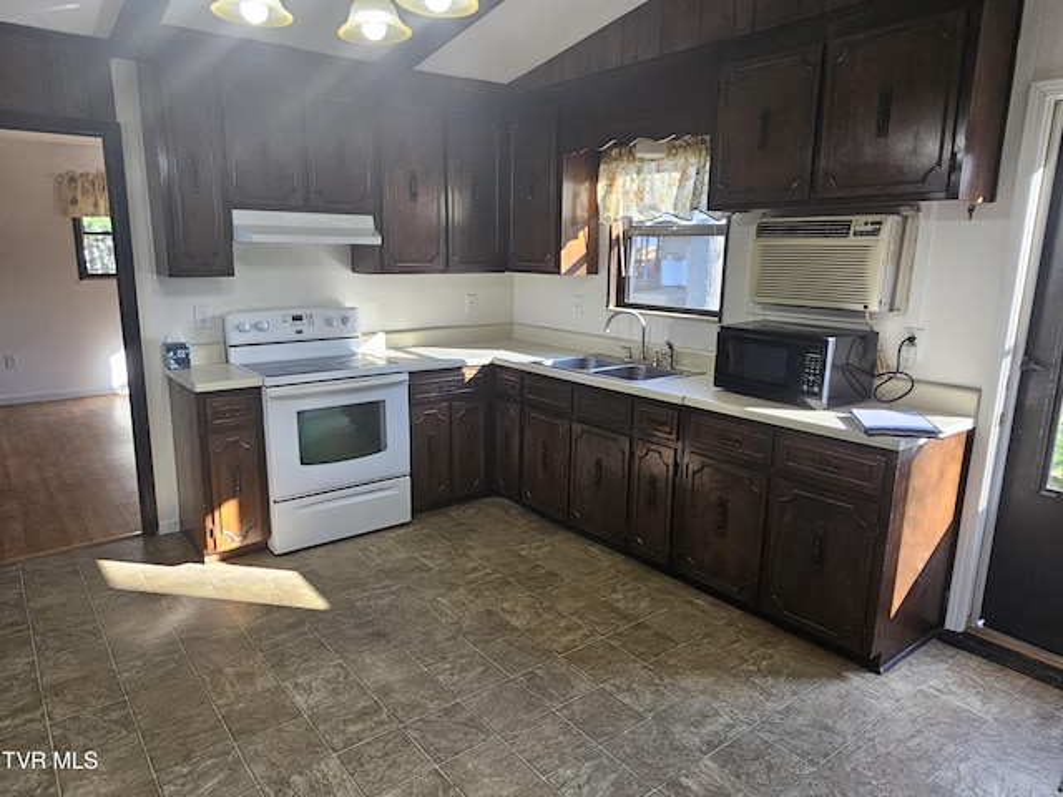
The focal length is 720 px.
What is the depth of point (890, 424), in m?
2.512
